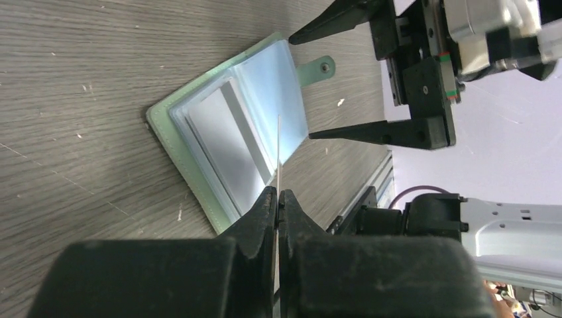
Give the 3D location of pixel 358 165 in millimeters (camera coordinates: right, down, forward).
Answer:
(133, 9, 487)

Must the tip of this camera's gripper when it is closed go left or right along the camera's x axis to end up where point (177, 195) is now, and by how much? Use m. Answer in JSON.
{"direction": "left", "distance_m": 0.061}

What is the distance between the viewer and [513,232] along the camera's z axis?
13.01 inches

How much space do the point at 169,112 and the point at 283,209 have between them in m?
0.097

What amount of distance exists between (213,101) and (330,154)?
0.743ft

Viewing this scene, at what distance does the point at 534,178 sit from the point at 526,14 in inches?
24.63

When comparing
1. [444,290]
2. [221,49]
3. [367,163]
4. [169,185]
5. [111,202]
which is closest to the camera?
[444,290]

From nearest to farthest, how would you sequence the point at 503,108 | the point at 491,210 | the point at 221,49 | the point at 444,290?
the point at 444,290, the point at 221,49, the point at 491,210, the point at 503,108

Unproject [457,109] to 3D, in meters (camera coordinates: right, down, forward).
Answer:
(0.381, -0.111, 0.613)

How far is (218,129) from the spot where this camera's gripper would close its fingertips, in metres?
0.065

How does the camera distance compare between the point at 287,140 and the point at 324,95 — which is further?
the point at 324,95

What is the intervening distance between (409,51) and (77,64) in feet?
0.744

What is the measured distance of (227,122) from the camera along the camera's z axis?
194mm

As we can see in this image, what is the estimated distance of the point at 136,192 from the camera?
0.153 meters

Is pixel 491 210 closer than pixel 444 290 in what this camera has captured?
No

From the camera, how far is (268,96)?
237 millimetres

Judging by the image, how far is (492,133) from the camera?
592 mm

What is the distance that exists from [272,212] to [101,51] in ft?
0.378

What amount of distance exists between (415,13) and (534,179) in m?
0.579

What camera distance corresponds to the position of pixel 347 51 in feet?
1.463

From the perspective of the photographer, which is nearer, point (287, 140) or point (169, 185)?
point (169, 185)

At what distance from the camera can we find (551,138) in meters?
0.547

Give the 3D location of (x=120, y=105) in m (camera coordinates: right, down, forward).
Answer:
(-0.082, -0.028, 0.146)

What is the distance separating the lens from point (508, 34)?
0.129 metres

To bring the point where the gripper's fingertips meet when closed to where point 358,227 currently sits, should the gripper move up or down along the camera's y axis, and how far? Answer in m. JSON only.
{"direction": "down", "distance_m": 0.084}

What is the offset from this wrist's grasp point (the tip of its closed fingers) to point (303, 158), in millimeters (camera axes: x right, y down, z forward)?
(28, -21, 168)

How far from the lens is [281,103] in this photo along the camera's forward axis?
0.825 ft
